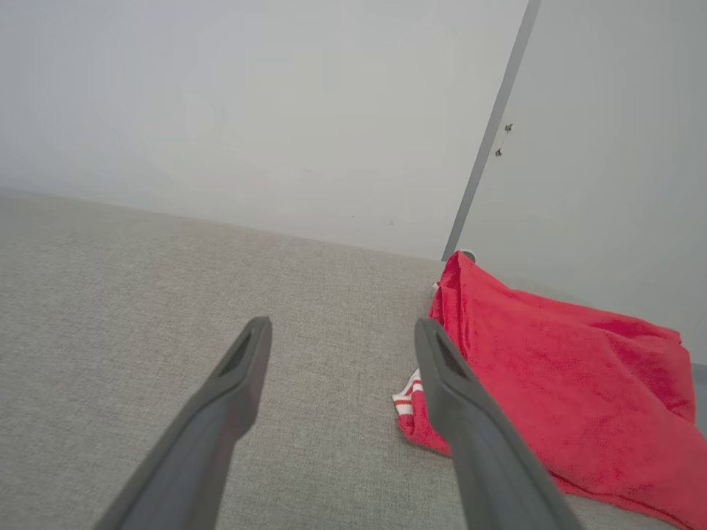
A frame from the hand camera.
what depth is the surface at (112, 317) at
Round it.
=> roughly 26 centimeters
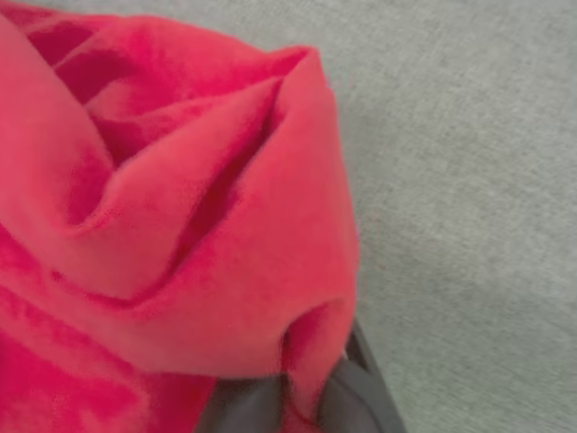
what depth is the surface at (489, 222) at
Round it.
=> roughly 18 centimeters
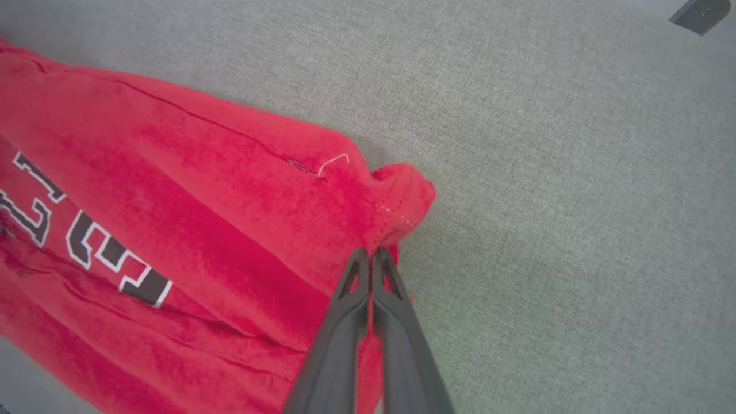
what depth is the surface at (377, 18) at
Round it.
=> roughly 20 centimeters
